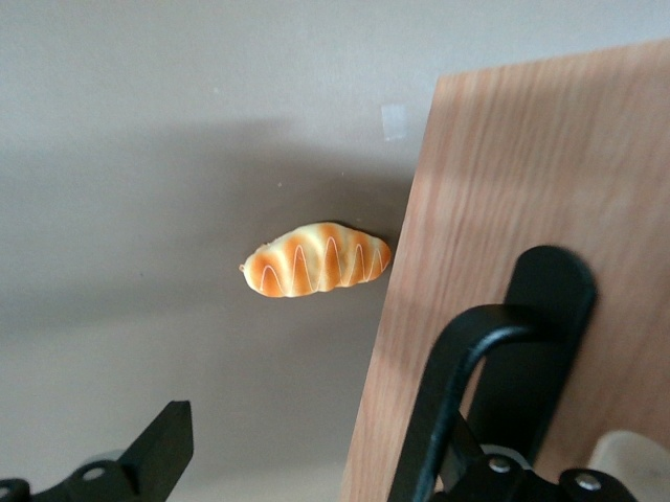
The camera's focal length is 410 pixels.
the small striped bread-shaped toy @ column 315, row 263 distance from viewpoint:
14in
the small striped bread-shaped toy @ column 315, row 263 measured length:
5in
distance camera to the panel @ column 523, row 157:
6in
